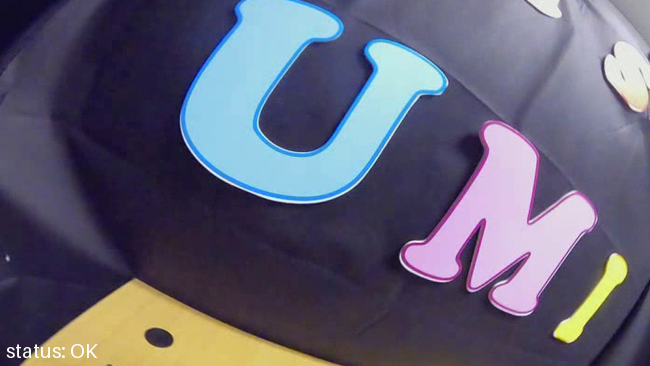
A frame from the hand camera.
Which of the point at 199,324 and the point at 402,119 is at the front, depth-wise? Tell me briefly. The point at 402,119 is nearer.
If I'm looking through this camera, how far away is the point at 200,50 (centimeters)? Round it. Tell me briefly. It's about 40 cm away.
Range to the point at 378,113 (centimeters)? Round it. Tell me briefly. It's 39 cm away.
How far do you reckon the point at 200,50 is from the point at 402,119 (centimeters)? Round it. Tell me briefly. That's roughly 34 cm.
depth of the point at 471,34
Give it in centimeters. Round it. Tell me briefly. Its depth is about 37 cm.
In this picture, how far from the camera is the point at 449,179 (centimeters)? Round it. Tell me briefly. 41 cm.
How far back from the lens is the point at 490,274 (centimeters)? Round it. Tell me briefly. Maybe 42 cm.
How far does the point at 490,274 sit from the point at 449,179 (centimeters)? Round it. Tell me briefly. That's roughly 20 cm.
